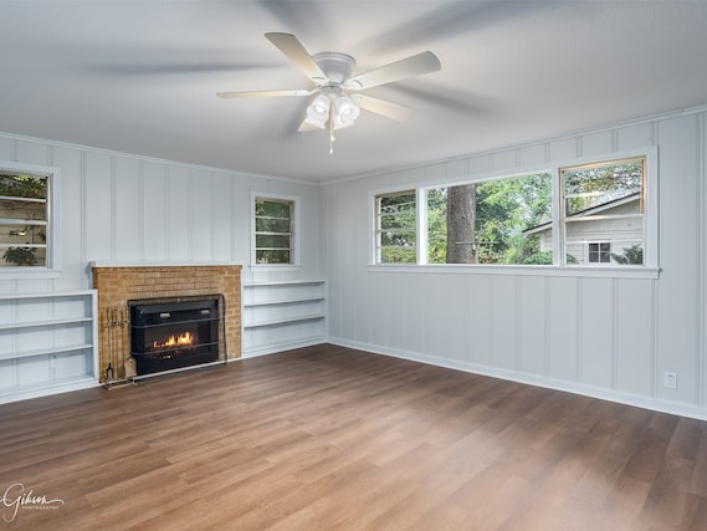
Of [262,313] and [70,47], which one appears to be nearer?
[70,47]

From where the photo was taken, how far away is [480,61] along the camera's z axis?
264cm

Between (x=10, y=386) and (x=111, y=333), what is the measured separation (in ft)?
3.18

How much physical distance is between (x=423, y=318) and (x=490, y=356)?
0.98 meters

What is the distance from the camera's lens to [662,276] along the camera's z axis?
3.74m

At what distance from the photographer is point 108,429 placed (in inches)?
128

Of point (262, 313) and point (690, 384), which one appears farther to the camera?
point (262, 313)

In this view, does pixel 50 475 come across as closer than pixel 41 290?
Yes

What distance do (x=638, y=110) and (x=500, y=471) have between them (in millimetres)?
3066

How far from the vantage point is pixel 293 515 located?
2.20m

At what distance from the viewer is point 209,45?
236 cm

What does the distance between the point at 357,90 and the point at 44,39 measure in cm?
179

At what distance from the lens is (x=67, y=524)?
2079 millimetres

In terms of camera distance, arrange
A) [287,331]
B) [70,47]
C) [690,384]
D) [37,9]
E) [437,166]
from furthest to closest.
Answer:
[287,331] > [437,166] > [690,384] > [70,47] > [37,9]

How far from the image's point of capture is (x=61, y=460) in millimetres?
2735

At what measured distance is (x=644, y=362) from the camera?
3.84 meters

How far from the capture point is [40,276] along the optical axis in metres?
4.17

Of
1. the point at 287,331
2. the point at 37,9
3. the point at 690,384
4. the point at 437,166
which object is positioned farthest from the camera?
the point at 287,331

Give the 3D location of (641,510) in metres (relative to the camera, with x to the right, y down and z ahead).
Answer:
(1.53, 1.30, 2.31)

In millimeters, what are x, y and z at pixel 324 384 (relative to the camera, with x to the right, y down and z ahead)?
(-309, 1269, 4472)

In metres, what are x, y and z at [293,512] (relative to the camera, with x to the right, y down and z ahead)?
(-0.32, 1.31, 2.22)

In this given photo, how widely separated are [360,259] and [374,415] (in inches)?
118

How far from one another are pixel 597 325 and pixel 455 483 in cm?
241
